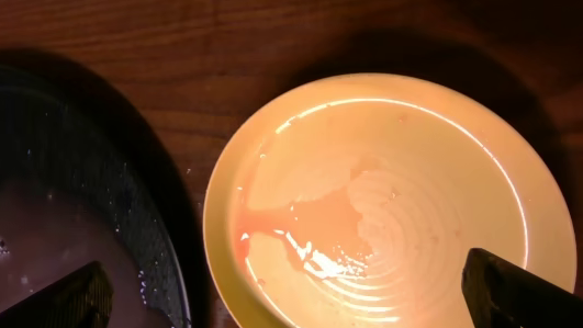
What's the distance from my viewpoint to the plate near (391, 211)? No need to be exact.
It's roughly 20 cm from the lens.
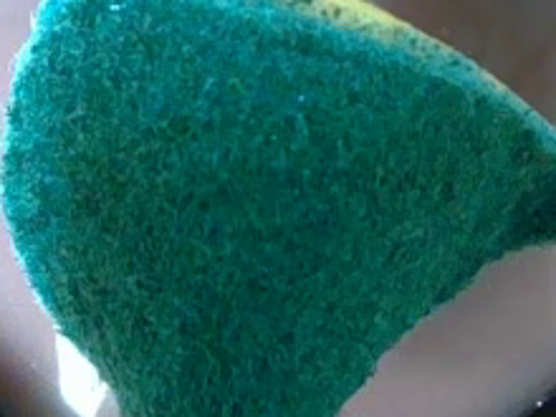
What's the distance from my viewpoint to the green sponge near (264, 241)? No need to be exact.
It's roughly 7 cm from the lens.
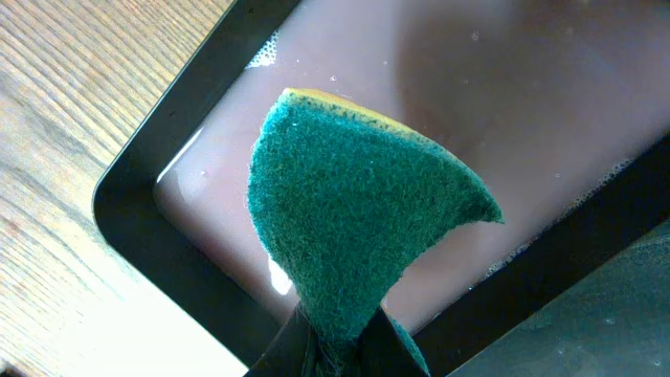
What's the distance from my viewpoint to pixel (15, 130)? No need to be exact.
It's roughly 21 cm from the lens.
